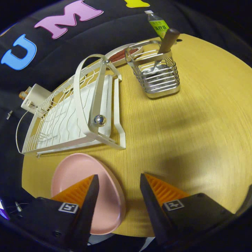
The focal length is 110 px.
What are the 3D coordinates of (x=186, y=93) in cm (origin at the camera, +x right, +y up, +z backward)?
(11.8, 7.3, -19.0)

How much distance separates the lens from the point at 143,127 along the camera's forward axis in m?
0.204

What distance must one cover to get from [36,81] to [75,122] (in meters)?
0.647

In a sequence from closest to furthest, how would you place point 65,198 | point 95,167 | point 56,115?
point 65,198, point 95,167, point 56,115

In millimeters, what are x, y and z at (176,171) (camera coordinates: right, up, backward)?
(73, -74, -140)

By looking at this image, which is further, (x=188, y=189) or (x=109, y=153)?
(x=109, y=153)

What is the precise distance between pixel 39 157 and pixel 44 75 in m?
0.601

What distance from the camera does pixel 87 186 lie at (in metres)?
0.105

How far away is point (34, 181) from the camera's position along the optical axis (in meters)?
0.326

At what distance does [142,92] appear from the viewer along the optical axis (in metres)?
0.248

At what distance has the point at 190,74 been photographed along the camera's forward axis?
20.6cm

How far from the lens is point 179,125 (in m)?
0.172

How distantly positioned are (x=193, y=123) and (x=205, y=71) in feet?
0.532

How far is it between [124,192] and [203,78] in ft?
0.977

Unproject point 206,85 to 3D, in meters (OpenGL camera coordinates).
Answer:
(0.162, 0.093, -0.174)

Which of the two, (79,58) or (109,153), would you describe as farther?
(79,58)

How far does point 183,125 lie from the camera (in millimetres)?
168

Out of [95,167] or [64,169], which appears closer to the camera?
[95,167]

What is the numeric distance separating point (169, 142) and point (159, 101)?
9.6 centimetres

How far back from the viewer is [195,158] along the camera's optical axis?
0.446 feet

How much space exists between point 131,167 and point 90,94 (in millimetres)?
297

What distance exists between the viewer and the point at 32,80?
53.8cm

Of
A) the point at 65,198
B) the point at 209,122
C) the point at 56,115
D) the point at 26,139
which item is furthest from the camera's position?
the point at 56,115
